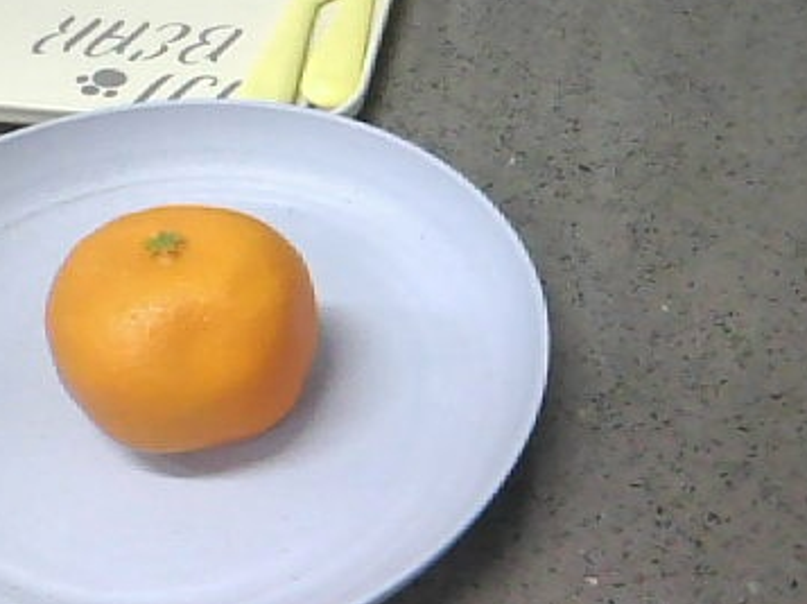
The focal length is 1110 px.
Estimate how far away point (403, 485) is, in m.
0.32
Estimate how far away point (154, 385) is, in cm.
30.2
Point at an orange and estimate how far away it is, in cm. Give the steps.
Position in the image: (181, 304)
Endpoints: (52, 353), (314, 300)
Span in pixels = √((314 - 52)² + (353 - 300)²) = 267 px
Actual span ≈ 7.4 cm
Depth = focal length · actual span / span in pixels = 1110 · 7.4 / 267 = 30.8 cm
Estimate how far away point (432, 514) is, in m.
0.30
